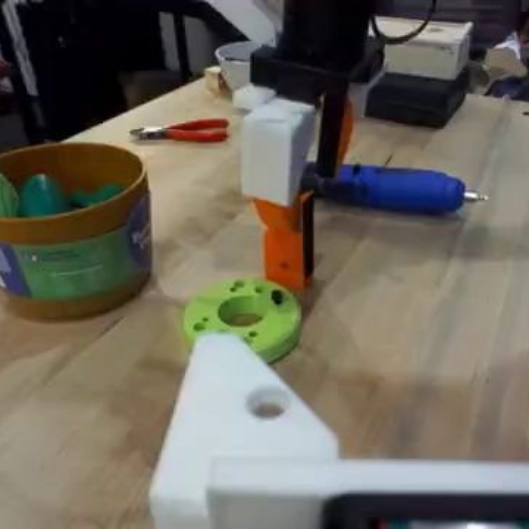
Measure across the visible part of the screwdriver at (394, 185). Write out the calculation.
True size ≈ 4.5 cm
Opposite edges: (393, 210), (396, 168)
Size in pixels = √((396 - 393)² + (210 - 168)²) = 42 px
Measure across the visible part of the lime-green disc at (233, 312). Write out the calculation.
True size ≈ 9.1 cm
Opposite edges: (189, 302), (299, 329)
Size in pixels = √((299 - 189)² + (329 - 302)²) = 113 px
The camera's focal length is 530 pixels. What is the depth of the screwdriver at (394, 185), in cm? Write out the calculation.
Distance from the camera = focal length × true size / size in pixels = 530 × 4.5 / 42 = 56.8 cm
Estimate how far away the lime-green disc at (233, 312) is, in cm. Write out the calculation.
Distance from the camera = focal length × true size / size in pixels = 530 × 9.1 / 113 = 42.7 cm
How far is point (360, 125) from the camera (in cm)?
79.8
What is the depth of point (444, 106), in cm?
77.1
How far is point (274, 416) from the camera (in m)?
0.14
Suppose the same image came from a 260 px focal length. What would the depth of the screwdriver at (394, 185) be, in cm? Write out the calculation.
Distance from the camera = focal length × true size / size in pixels = 260 × 4.5 / 42 = 27.9 cm
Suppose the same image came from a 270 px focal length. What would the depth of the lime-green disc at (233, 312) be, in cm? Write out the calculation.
Distance from the camera = focal length × true size / size in pixels = 270 × 9.1 / 113 = 21.7 cm
